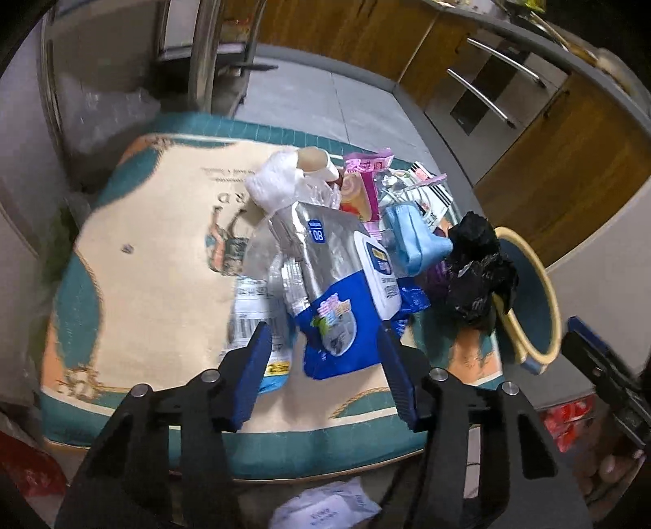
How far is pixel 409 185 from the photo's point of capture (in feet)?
0.890

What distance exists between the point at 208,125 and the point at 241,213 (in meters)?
0.168

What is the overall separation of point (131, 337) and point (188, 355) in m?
0.053

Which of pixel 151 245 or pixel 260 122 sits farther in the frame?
pixel 260 122

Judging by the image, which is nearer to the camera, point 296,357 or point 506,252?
point 296,357

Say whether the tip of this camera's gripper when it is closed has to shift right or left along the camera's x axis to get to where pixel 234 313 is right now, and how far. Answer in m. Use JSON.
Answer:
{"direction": "left", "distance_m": 0.056}

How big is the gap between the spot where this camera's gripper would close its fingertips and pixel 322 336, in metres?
0.009

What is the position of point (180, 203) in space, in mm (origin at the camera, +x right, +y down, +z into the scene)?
(-146, -66, 223)

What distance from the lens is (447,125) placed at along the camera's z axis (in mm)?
882

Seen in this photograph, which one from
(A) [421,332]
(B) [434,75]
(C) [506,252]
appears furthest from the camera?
(B) [434,75]

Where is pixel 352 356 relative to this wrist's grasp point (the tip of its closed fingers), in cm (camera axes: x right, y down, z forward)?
(1.7, 1.4, 0.0)

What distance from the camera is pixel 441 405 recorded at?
0.194 feet

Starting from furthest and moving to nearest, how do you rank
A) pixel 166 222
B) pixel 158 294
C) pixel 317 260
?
pixel 166 222 → pixel 158 294 → pixel 317 260

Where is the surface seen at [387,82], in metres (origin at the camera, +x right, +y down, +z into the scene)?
(0.433, -1.221, 1.285)

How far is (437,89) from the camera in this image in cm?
91.9

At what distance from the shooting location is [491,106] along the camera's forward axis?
0.583 metres

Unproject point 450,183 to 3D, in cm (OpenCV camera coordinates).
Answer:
(52.3, -34.1, 88.6)

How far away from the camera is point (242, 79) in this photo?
25.19 inches

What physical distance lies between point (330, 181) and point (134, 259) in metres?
0.196

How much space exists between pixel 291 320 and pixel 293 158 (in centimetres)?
14.7

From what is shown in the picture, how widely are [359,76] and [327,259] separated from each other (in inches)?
65.91

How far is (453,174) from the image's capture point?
0.865m

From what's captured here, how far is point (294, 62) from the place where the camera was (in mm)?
1147

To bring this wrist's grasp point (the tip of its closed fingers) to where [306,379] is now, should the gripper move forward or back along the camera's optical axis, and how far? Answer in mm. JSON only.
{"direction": "forward", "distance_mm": 52}

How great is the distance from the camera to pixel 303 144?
329 mm

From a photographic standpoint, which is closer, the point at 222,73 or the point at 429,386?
the point at 429,386

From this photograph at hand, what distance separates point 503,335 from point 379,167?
27.8 centimetres
